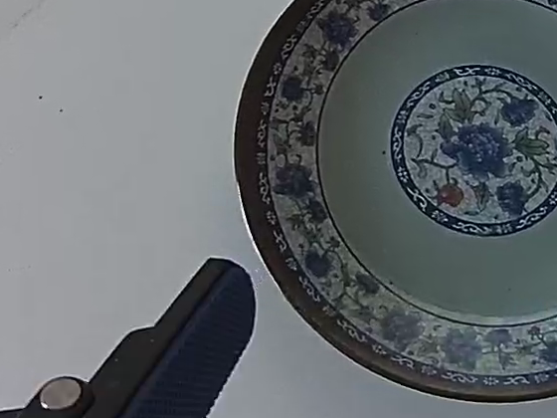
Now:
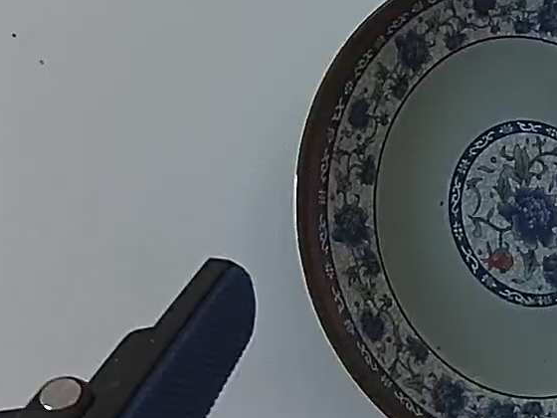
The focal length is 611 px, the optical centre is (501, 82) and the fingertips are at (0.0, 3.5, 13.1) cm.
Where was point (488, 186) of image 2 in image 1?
[429, 130]
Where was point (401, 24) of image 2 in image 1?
[319, 8]
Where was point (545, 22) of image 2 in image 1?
out of view
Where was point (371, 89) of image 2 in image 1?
[301, 66]
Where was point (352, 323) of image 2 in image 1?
[295, 261]
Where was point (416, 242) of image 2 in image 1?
[360, 188]
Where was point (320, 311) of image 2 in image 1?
[264, 251]
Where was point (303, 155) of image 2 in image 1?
[239, 126]
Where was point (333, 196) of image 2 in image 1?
[273, 157]
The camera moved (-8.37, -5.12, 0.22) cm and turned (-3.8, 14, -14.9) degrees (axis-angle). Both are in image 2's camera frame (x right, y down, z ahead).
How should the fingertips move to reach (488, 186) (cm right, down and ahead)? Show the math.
Match in image 1: (429, 130)
Lens distortion: small
Without the rotation = (429, 130) rotated by (3.8, -14, 14.9) degrees = (266, 50)
Parallax in x = 266 - 488 = -222 px
Pixels from centre = 266 - 501 = -235 px
Depth = (focal length * move right - pixels from centre * move ahead) / parallax = (611 * (-8.37) - (-235) * 0.22) / (-222) = (-5114.07 - (-51.7)) / (-222) = -5062.37 / (-222) = 22.8 cm
Right of the camera = (x - centre x) * depth / focal length = (488 - 501) * 22.8 / 611 = -0.5 cm
Down from the camera = (y - centre y) * depth / focal length = (186 - 82) * 22.8 / 611 = 3.9 cm
Offset = (right, down, depth) - fingertips = (-0.5, 3.9, 22.8) - (0.0, 3.5, 13.1) = (-0.5, 0.4, 9.7) cm
Is that point where the fingertips would close? no
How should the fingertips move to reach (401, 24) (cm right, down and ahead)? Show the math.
Match in image 1: (319, 8)
Lens distortion: small
Without the rotation = (319, 8) rotated by (3.8, -14, 14.9) degrees = (173, -115)
Parallax in x = 173 - 401 = -228 px
Pixels from centre = 173 - 501 = -328 px
Depth = (focal length * move right - pixels from centre * move ahead) / parallax = (611 * (-8.37) - (-328) * 0.22) / (-228) = (-5114.07 - (-72.16)) / (-228) = -5041.91 / (-228) = 22.1 cm
Right of the camera = (x - centre x) * depth / focal length = (401 - 501) * 22.1 / 611 = -3.6 cm
Down from the camera = (y - centre y) * depth / focal length = (24 - 82) * 22.1 / 611 = -2.1 cm
Offset = (right, down, depth) - fingertips = (-3.6, -2.1, 22.1) - (0.0, 3.5, 13.1) = (-3.6, -5.6, 9.0) cm
Is that point where the fingertips would close? no
